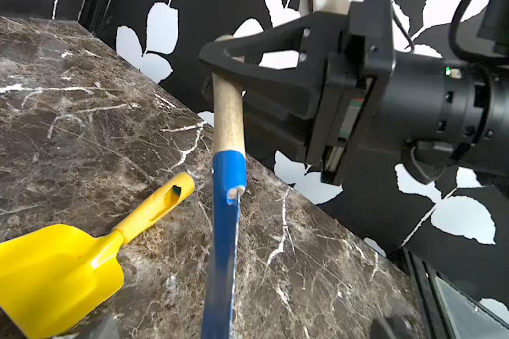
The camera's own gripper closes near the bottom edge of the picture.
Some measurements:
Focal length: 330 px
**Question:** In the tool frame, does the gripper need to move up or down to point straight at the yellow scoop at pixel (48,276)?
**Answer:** Down

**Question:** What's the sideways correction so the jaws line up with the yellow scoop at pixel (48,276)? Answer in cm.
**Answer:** Left 12.7 centimetres

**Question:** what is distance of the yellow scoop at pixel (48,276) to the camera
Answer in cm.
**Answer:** ~21.9 centimetres

